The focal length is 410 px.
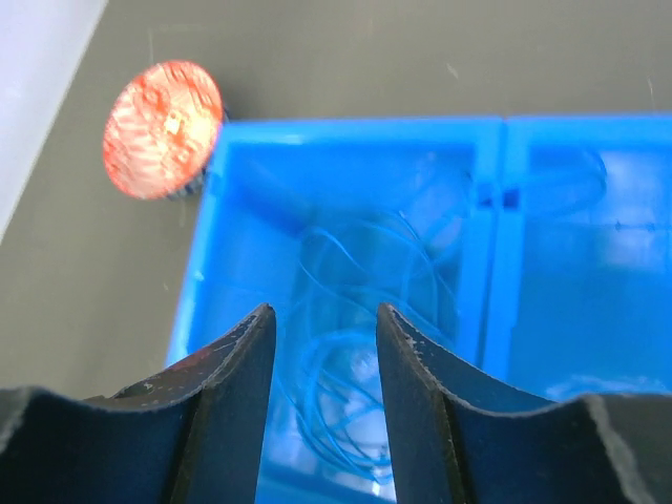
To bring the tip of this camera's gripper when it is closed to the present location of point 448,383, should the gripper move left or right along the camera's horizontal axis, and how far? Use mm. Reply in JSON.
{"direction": "right", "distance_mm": 26}

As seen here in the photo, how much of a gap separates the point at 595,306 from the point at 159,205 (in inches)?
14.28

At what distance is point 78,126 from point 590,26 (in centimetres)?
49.6

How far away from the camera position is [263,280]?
269 millimetres

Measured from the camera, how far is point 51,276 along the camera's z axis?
0.417m

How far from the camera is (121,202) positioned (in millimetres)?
406

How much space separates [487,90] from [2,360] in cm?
52.0

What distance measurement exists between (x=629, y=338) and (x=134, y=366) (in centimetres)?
37.1

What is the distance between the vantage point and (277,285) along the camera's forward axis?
28.6 centimetres

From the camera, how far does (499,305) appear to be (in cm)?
16.6

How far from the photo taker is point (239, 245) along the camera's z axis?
0.798 ft

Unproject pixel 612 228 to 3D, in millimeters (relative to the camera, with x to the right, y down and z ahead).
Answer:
(172, -17, 252)

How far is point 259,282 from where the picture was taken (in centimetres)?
26.5

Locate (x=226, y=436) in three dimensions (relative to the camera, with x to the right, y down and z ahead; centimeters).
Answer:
(-2.1, 3.5, 7.9)

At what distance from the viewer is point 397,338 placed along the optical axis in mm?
108

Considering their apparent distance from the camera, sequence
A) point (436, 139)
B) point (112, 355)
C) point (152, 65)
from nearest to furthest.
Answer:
point (436, 139)
point (112, 355)
point (152, 65)

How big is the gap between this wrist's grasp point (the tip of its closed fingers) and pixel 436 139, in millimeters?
99

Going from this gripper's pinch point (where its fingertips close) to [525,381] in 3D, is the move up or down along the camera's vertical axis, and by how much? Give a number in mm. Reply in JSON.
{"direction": "down", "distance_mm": 58}

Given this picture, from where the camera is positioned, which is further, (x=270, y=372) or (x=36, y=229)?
(x=36, y=229)

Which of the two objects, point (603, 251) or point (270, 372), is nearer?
point (270, 372)

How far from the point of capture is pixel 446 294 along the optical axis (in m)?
0.280

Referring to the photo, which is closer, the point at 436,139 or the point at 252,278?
the point at 436,139

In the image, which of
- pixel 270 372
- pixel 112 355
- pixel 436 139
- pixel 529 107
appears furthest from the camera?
pixel 112 355

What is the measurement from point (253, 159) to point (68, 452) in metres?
0.218

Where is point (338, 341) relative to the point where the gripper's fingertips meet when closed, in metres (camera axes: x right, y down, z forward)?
(0.006, 0.042, 0.150)

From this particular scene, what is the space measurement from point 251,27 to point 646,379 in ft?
1.395

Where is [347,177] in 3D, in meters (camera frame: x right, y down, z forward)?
(0.007, -0.047, 0.250)
